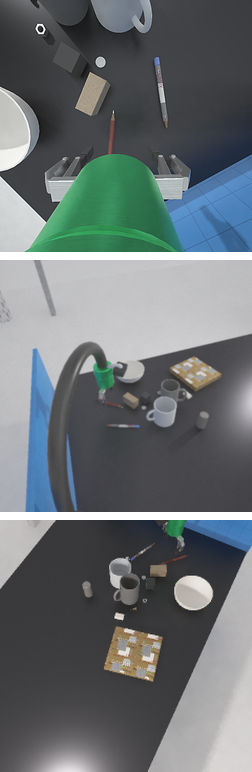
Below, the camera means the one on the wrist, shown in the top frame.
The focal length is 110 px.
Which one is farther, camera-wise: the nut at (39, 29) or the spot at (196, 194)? The spot at (196, 194), by depth.
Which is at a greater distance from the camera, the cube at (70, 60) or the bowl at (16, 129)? The bowl is the farther one.
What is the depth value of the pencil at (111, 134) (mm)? About 239 mm.
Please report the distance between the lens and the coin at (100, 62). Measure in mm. It's 218 mm away.
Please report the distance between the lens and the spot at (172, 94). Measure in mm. Roughly 229 mm from the viewpoint.
